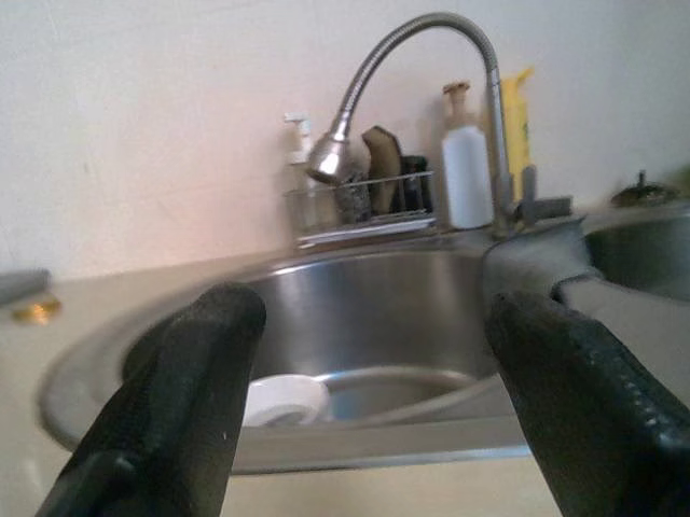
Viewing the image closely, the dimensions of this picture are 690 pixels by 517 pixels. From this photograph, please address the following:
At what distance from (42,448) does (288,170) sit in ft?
1.627

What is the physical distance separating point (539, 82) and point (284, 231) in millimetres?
421

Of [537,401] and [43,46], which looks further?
[43,46]

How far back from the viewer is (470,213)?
58.8 cm

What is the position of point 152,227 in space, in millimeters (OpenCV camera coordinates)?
(-310, -48, 696)

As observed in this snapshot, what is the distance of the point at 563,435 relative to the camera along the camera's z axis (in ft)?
0.237

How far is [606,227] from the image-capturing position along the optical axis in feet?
1.721

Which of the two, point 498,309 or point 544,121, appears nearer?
point 498,309

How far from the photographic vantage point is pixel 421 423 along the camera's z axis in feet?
0.607

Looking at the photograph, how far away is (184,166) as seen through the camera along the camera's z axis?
0.670 m

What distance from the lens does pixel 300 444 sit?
187 millimetres

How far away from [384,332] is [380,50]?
13.04 inches

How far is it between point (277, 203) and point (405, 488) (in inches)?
22.08

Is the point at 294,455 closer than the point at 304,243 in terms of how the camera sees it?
Yes

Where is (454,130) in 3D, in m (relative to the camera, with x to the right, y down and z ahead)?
(0.142, -0.170, 0.583)

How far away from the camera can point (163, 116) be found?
2.147 ft

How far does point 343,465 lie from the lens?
16.6 centimetres

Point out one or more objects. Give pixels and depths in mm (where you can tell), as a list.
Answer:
- white bottle (465, 178): 580 mm
- wire caddy (361, 210)
- gooseneck faucet (435, 21): 460 mm
